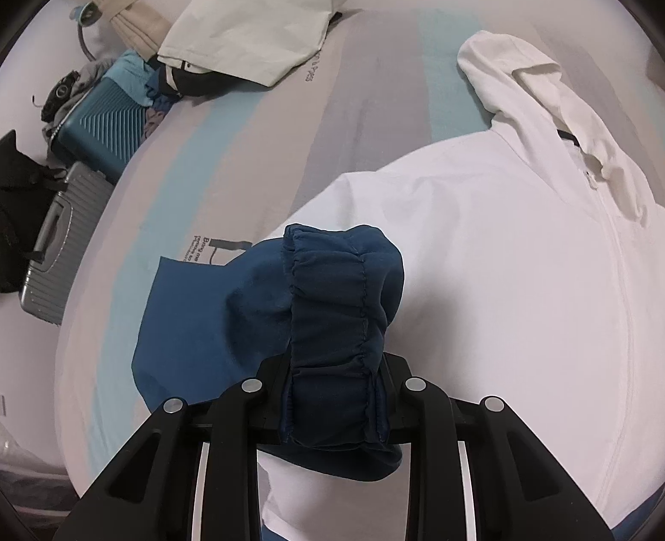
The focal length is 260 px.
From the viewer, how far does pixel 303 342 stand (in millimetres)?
88

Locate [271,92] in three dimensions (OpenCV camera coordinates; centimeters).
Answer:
(-10.5, -30.4, 36.6)

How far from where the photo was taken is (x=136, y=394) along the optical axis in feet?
0.72

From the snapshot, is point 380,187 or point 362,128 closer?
point 380,187

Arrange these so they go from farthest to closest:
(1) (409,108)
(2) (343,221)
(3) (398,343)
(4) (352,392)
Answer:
(1) (409,108) > (2) (343,221) > (3) (398,343) > (4) (352,392)

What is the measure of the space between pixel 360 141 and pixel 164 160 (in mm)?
384

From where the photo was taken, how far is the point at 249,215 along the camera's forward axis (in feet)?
0.88

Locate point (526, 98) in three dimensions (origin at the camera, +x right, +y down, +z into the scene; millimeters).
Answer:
(234, -209, 200)

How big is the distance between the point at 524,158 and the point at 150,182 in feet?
1.83

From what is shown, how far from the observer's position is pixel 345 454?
0.272 ft

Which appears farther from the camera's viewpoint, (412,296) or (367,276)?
(412,296)

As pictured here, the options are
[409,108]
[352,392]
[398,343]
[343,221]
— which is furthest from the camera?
[409,108]

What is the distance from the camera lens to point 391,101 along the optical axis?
0.910 ft

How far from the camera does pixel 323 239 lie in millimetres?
109

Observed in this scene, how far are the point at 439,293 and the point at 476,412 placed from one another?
0.10 m

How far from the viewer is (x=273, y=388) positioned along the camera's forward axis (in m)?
0.08

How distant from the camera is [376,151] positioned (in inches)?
9.92

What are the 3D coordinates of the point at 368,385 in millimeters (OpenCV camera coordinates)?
(12, 38, 81)

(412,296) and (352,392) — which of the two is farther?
(412,296)

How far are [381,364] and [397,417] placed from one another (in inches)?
0.98

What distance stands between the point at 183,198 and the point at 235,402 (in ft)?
1.13

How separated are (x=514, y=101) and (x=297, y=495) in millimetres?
425

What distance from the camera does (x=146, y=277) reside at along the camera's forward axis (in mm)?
285
